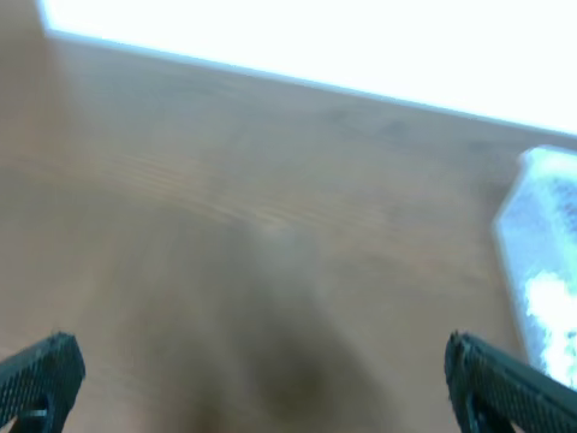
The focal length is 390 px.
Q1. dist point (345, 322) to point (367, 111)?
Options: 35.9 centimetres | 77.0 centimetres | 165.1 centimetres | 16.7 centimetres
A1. 35.9 centimetres

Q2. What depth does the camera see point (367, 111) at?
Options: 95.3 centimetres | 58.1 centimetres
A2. 58.1 centimetres

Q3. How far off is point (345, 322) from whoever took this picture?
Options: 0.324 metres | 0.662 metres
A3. 0.324 metres

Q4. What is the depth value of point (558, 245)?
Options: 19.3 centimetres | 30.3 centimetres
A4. 30.3 centimetres

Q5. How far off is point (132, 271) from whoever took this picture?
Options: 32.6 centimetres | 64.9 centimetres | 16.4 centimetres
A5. 32.6 centimetres

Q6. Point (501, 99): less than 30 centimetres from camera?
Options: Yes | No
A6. No

